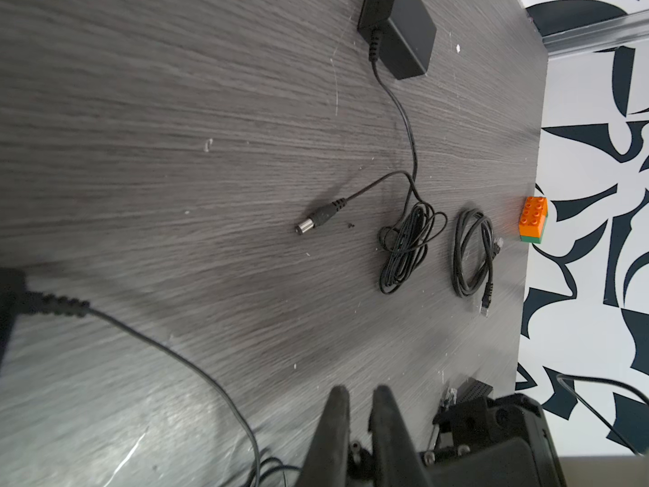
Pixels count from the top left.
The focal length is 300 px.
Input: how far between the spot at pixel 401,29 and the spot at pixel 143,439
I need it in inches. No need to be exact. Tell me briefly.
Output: 9 inches
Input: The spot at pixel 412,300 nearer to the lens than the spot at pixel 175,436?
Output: nope
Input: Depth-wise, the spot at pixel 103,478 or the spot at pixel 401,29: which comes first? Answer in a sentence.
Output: The spot at pixel 103,478 is closer to the camera.
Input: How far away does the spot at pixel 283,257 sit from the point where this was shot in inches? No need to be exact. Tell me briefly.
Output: Somewhere near 7 inches.
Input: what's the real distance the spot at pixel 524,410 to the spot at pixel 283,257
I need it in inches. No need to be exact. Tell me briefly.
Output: Best guess: 6 inches.
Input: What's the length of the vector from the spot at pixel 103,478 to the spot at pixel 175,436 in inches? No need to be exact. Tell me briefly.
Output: Approximately 1 inch.
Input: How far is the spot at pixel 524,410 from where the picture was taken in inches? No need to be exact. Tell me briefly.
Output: About 5 inches.
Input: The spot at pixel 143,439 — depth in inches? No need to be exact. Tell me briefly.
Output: Approximately 5 inches.
